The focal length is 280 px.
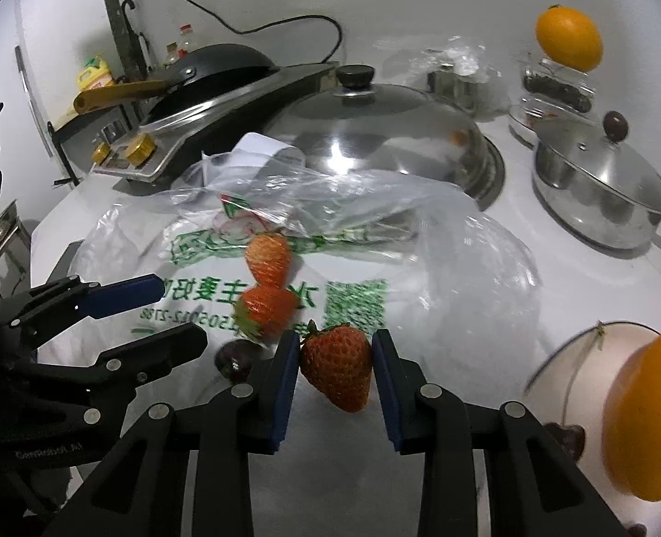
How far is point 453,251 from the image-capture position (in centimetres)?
12.0

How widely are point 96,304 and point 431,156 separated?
26.8 centimetres

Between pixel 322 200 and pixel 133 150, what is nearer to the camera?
pixel 322 200

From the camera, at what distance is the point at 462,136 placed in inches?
8.78

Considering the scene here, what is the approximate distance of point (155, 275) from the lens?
156mm

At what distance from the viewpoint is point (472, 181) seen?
22.6 centimetres

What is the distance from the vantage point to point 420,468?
0.10 m

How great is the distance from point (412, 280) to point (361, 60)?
0.51m

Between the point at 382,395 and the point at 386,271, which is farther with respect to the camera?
the point at 386,271

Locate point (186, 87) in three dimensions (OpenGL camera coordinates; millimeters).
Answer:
(-247, 306, -365)

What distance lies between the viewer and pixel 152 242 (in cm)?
21.7

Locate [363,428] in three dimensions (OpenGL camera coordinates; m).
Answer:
(0.016, -0.080, -0.124)

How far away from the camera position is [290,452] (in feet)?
0.40

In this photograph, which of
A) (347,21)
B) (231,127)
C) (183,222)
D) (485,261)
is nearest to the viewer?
(485,261)

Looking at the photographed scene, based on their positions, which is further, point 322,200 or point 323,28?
point 323,28

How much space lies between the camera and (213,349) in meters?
0.17

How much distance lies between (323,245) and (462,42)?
35.5 cm

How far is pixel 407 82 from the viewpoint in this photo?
1.264 ft

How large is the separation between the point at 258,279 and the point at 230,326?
3.7 centimetres

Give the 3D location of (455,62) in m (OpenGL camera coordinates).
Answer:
(0.165, 0.274, -0.276)

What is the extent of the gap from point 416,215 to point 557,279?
125 mm

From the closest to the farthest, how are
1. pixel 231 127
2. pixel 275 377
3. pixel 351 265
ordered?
pixel 275 377
pixel 351 265
pixel 231 127
